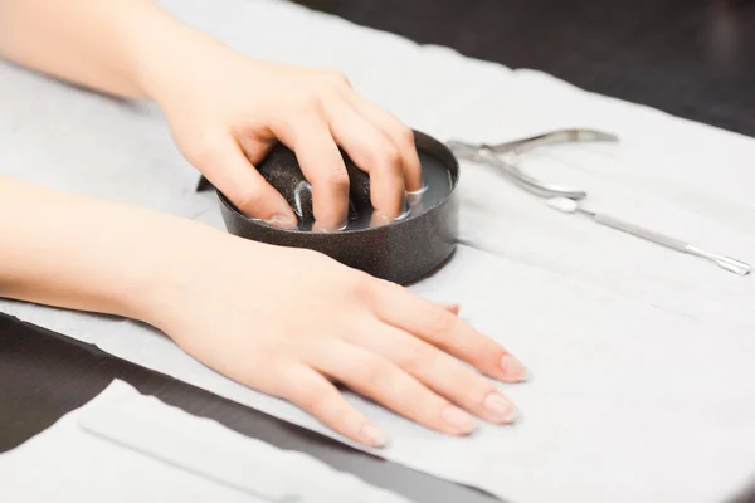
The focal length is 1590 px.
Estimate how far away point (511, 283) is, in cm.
79.0
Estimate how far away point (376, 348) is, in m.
0.71
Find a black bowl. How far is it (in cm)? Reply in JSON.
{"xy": [374, 243], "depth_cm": 76.0}
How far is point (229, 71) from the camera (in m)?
0.86
